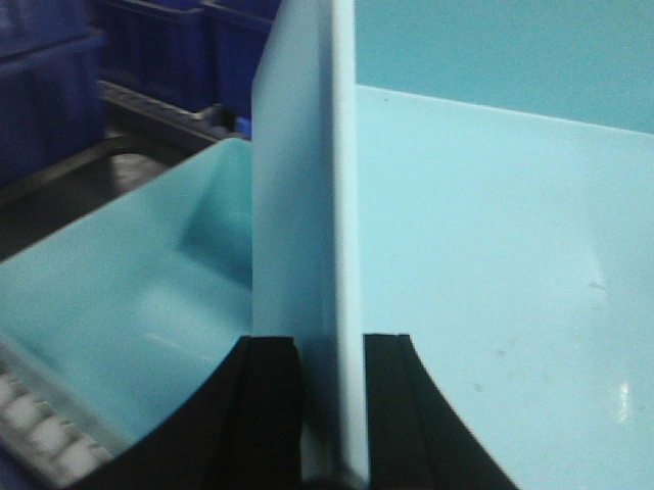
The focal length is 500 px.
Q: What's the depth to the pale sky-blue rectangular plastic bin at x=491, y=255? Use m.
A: 0.224m
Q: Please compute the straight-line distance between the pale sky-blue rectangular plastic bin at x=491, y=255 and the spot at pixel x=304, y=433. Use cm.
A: 14.7cm
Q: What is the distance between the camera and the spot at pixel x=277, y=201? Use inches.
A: 6.8in
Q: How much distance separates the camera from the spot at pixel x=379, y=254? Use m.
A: 0.219m
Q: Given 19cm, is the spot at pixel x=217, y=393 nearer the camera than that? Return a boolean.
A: true
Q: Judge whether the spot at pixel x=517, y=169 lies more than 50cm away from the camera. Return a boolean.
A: false
